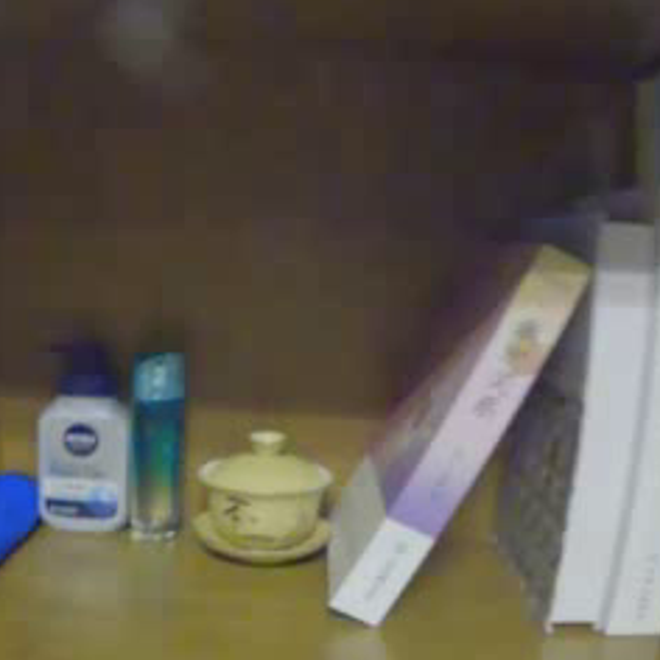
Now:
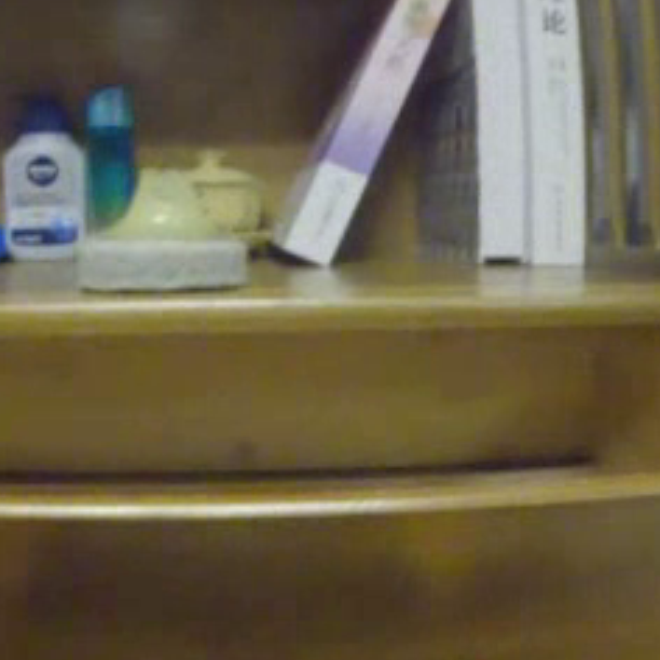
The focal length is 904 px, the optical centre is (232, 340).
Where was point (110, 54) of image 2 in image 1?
[165, 301]
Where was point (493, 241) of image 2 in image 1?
[567, 607]
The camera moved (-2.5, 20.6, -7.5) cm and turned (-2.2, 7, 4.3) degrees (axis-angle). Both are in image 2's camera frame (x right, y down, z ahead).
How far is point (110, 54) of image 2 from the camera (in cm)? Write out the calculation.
In image 1: (165, 301)
Lens distortion: too large to triangulate
Estimated depth ≈ 67.3 cm
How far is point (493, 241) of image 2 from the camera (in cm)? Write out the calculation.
In image 1: (567, 607)
Lens distortion: too large to triangulate
Estimated depth ≈ 53.2 cm
